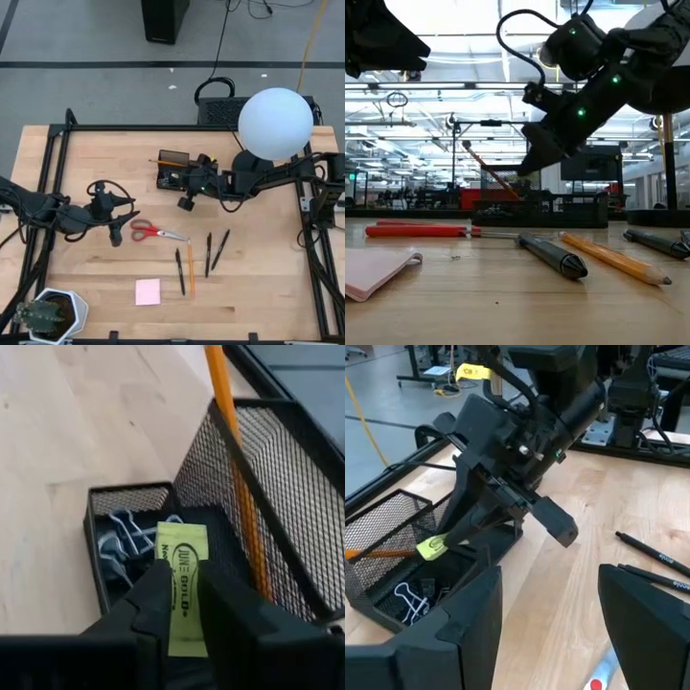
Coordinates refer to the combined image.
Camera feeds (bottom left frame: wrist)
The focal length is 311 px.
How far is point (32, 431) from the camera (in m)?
0.234
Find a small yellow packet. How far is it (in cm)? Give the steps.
Pixel: (185, 584)
Edge pixels: (181, 522), (181, 656)
Span in the image = 656 - 522 = 134 px
True span: about 4.6 cm
Distance = focal length * true span / span in the image = 311 * 4.6 / 134 = 10.7 cm
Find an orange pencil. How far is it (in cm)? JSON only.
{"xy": [223, 398], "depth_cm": 13.9}
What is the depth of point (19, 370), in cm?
26.7
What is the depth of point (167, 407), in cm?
29.3
